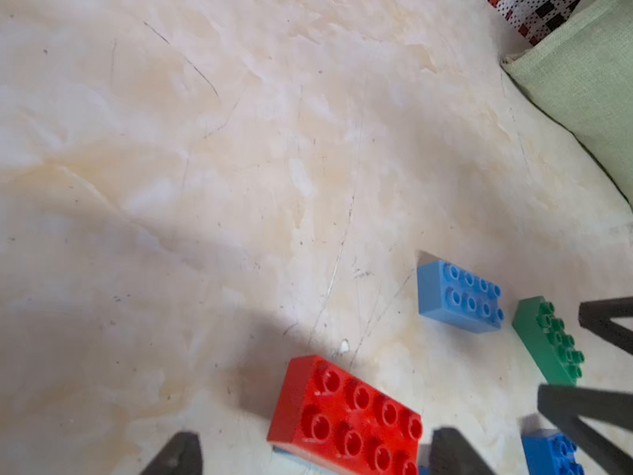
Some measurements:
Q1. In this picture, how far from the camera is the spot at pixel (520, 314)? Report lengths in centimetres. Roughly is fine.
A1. 33

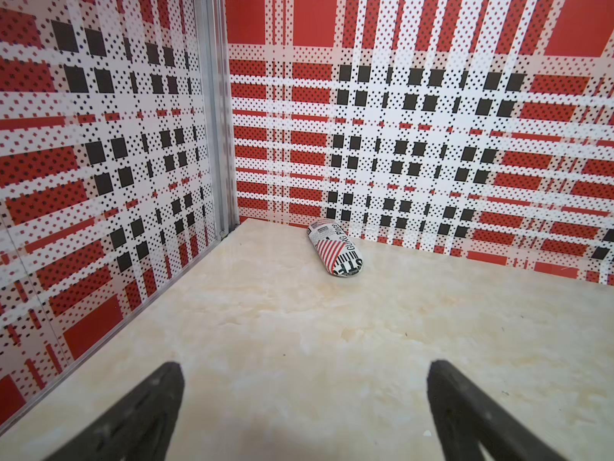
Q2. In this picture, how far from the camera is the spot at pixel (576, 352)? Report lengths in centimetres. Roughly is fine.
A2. 31

